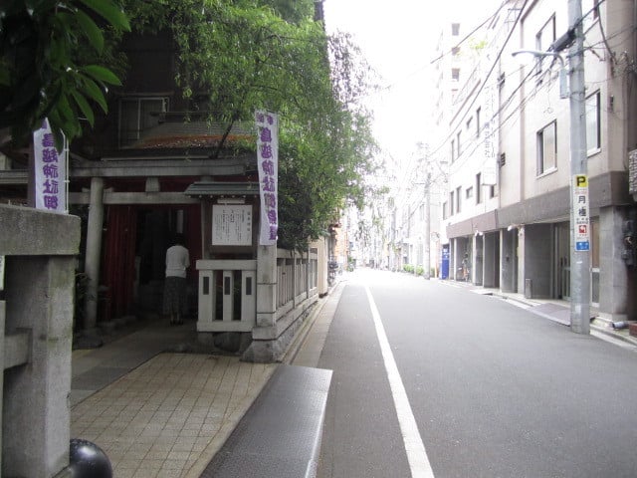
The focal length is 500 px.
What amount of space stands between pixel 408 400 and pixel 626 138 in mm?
9948

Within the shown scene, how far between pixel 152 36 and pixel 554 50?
32.1 ft

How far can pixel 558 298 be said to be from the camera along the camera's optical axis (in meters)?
19.2

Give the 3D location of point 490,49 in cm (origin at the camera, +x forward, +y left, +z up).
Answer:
(2580, -883, 975)

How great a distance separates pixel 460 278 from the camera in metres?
34.2

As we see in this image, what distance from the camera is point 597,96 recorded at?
13.3 meters

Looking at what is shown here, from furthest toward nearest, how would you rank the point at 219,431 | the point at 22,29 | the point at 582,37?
1. the point at 582,37
2. the point at 219,431
3. the point at 22,29

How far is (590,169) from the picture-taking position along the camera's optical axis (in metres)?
13.5

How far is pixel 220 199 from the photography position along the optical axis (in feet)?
25.0

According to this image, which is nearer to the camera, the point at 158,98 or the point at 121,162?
the point at 121,162

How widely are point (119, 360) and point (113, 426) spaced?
2.60 metres

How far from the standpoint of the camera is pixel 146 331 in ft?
29.9

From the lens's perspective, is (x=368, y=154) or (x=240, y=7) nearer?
(x=240, y=7)

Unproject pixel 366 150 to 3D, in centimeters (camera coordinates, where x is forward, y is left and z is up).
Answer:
(916, -88, 161)

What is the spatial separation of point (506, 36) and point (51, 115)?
25.2 meters

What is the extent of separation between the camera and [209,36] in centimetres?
621

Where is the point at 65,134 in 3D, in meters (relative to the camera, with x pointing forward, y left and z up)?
(2.23, 1.13, 0.46)

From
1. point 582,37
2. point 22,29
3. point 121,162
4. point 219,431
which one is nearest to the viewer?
point 22,29

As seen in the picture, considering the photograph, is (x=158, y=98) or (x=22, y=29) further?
(x=158, y=98)

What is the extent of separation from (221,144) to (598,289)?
11.9 meters

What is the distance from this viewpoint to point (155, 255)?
483 inches

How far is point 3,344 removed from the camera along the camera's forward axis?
2229 mm

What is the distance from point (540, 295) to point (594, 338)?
9.09 m
